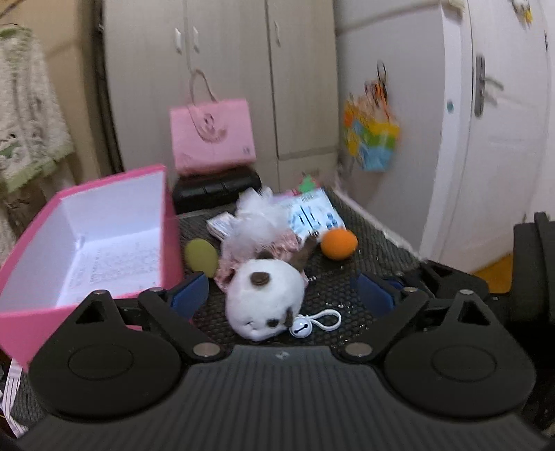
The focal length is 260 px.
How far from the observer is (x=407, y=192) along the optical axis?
0.895 metres

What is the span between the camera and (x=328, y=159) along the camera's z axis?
1337mm

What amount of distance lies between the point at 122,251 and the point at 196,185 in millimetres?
611

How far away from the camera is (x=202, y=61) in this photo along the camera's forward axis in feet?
2.927

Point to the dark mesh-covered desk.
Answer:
(368,229)

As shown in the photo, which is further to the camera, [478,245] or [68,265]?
[478,245]

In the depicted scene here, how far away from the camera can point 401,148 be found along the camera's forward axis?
0.870 metres

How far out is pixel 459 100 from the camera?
62.5 centimetres

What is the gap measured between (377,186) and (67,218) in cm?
109.6

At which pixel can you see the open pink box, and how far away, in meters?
[104,243], 0.371 meters

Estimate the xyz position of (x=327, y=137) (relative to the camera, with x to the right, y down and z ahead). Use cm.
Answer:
(24.0, -39.5, 127.7)

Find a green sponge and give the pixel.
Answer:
(201,258)

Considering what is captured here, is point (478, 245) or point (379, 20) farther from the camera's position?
point (478, 245)

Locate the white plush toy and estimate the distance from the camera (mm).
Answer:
[265, 298], 201 mm

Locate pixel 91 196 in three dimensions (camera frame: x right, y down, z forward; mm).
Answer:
(-316, -31, 348)

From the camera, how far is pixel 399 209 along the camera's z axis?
3.166 ft

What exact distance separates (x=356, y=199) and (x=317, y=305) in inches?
43.52

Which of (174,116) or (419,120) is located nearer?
(419,120)

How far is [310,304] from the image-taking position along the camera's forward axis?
0.270 metres

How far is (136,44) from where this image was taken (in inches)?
29.58

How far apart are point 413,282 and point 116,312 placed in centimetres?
19.1
